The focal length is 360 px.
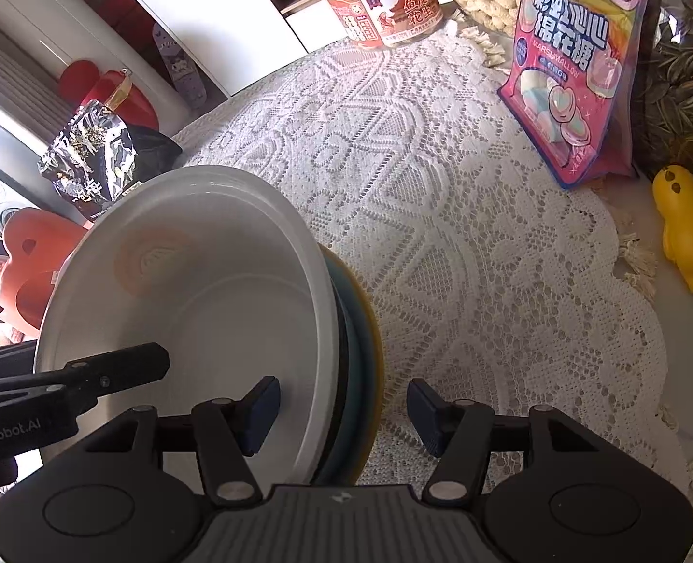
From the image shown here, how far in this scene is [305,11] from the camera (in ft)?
3.916

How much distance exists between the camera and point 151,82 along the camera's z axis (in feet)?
4.322

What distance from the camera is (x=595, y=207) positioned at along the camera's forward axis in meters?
0.167

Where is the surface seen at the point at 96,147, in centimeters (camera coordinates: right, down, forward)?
(-34.3, -19.0, 38.4)

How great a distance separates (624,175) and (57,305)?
0.308m

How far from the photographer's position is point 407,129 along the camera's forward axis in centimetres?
26.5

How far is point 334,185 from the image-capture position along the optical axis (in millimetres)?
272

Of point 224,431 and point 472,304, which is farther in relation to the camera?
point 472,304

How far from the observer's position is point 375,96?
1.011 ft

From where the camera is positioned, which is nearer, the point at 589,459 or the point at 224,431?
the point at 589,459

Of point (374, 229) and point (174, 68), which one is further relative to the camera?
point (174, 68)

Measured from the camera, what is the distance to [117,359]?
4.68 inches

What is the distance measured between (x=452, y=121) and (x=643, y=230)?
0.526ft

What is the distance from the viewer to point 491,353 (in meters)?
0.167

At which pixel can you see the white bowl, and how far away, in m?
(221,312), 0.154 m

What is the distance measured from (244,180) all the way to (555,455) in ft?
0.368

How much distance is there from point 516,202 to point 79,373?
23.8 centimetres

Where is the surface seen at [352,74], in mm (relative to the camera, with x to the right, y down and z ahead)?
(7, -229, 350)

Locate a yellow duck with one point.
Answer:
(690,235)
